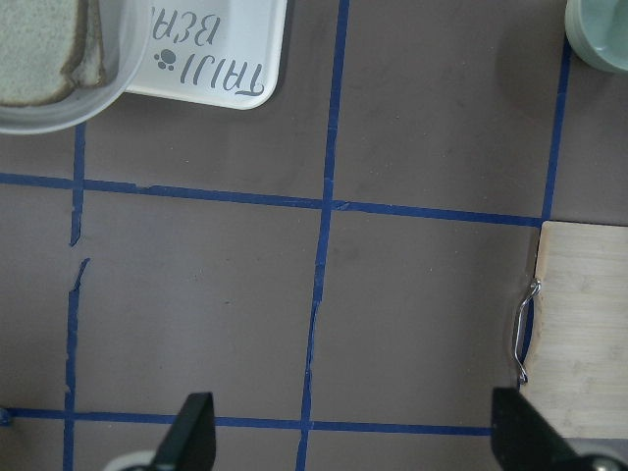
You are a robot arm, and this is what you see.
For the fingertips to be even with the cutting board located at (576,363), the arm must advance 0.328 meters.
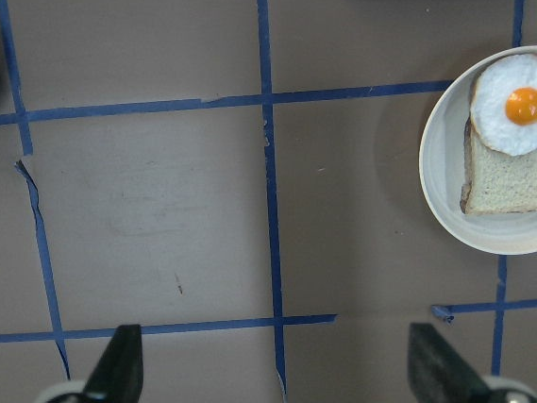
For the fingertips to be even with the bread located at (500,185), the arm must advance 0.270 meters.
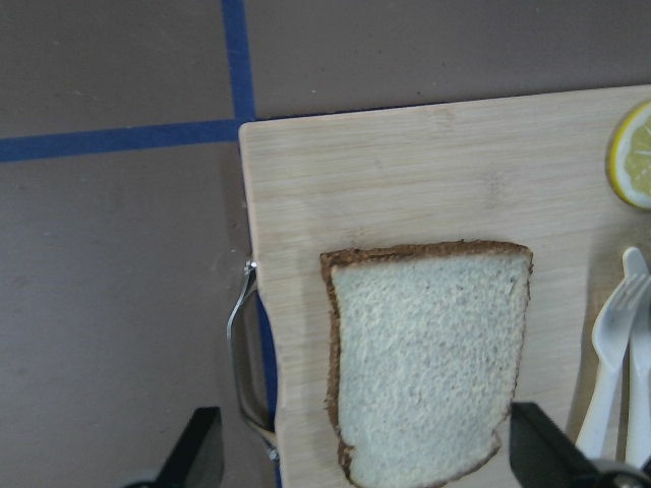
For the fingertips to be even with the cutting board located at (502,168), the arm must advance 0.093 meters.
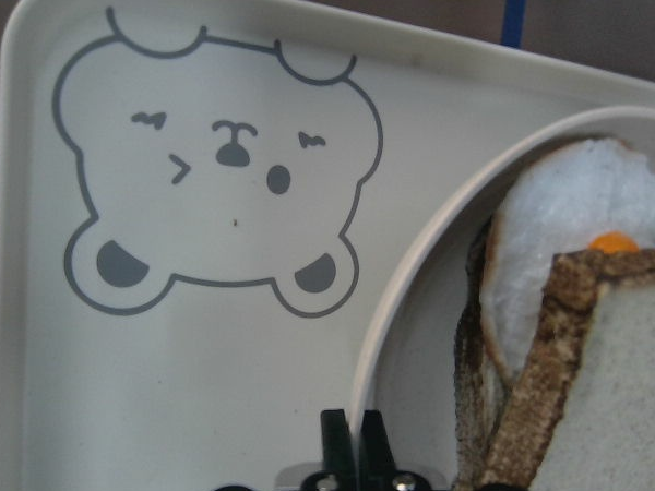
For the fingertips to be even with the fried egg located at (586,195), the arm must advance 0.023 meters.
